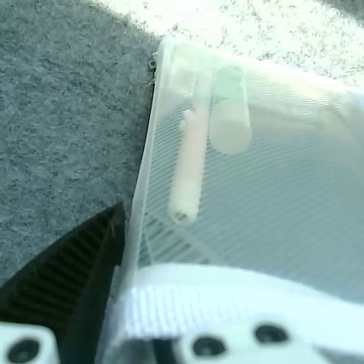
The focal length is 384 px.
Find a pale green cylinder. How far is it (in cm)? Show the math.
Pixel: (230, 110)
Endpoints: (211, 110), (247, 110)
Size in pixels = 247 - 211 = 36 px
Real size ~ 1.8 cm
Distance from the camera = focal length * real size / size in pixels = 384 * 1.8 / 36 = 19.2 cm
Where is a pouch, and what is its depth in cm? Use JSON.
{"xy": [273, 185], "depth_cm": 18.0}
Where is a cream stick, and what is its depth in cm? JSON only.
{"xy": [189, 168], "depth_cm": 16.8}
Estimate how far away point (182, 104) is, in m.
0.185
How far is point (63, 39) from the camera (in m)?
0.239
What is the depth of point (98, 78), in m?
0.243
